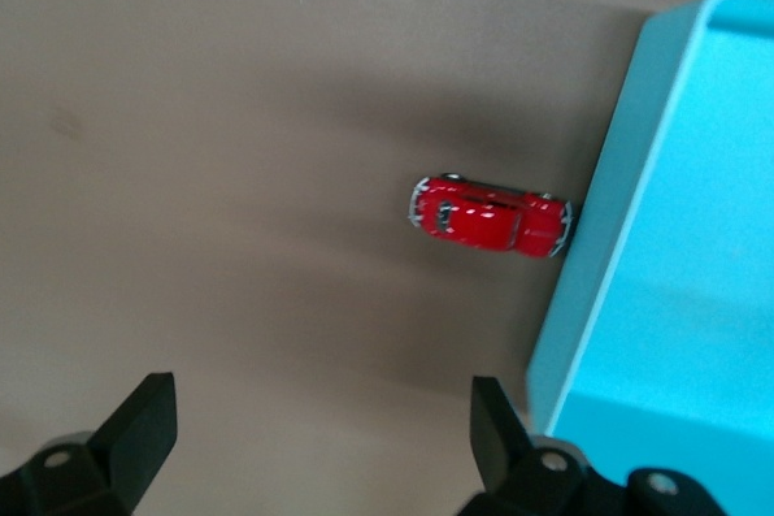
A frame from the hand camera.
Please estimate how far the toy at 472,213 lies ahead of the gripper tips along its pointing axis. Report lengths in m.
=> 0.195 m
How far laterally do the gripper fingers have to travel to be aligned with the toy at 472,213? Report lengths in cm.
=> Right: 9.0 cm
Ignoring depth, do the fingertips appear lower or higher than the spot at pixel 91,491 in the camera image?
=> Higher
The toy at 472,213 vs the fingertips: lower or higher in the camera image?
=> Higher
